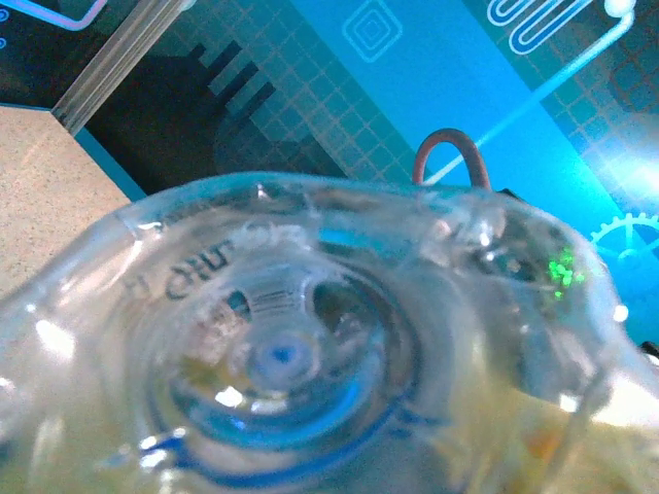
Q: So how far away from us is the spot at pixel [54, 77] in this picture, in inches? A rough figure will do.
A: 25
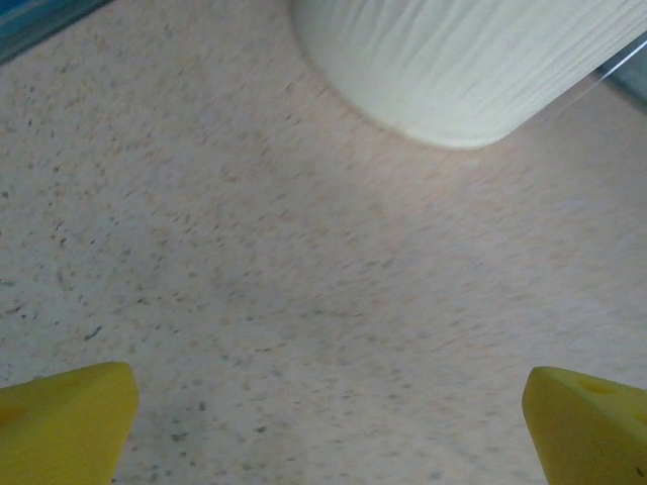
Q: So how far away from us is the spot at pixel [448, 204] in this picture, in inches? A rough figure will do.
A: 11
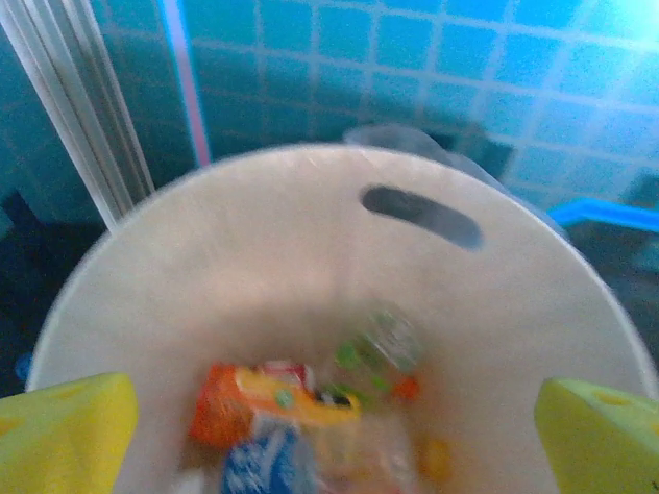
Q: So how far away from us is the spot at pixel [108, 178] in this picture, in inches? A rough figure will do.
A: 14
